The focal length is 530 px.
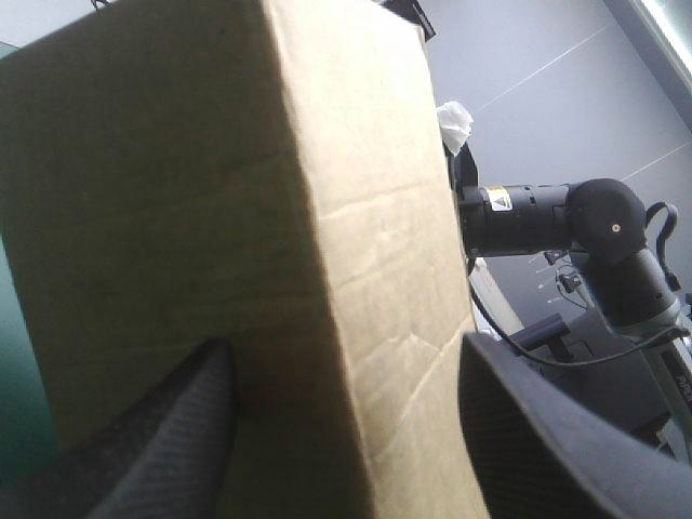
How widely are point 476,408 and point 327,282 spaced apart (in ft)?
0.126

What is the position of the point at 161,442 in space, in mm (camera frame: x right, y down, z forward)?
(-26, 30, 78)

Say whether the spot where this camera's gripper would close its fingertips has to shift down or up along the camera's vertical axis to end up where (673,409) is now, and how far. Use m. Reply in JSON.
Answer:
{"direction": "down", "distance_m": 0.112}

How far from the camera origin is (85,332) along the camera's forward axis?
0.454 ft

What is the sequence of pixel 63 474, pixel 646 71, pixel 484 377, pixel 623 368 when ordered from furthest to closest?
pixel 646 71 → pixel 623 368 → pixel 484 377 → pixel 63 474

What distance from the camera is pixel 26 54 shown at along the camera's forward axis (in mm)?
128

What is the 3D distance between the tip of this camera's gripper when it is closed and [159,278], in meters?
0.049

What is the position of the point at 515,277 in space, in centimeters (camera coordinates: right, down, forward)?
(112.6, 28.9, 348.5)

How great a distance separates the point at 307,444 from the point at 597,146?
3490 mm

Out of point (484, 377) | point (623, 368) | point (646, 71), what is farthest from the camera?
point (646, 71)

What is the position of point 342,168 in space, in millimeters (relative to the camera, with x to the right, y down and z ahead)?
(0, -15, 123)

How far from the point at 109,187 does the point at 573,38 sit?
346.7 cm

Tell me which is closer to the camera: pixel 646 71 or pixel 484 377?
pixel 484 377

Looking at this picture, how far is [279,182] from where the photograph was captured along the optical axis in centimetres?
10.7

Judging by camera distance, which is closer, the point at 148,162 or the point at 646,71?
the point at 148,162

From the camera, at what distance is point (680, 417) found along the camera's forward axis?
43.4 cm

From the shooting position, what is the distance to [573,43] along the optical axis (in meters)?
3.106

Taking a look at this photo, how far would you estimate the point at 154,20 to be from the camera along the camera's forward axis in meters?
0.111

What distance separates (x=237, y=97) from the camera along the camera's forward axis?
10.7 centimetres

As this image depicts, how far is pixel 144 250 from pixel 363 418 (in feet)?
0.206

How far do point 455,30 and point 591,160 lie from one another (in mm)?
1122

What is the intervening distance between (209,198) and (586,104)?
3.471m

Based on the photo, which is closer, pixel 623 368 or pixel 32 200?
pixel 32 200

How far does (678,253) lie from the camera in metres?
2.979

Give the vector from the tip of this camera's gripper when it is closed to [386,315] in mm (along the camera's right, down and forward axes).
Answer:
(10, -11, 14)

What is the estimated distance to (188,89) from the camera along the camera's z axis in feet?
0.364

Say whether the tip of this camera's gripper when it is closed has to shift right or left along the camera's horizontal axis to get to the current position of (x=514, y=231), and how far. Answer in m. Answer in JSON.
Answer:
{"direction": "right", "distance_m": 0.140}
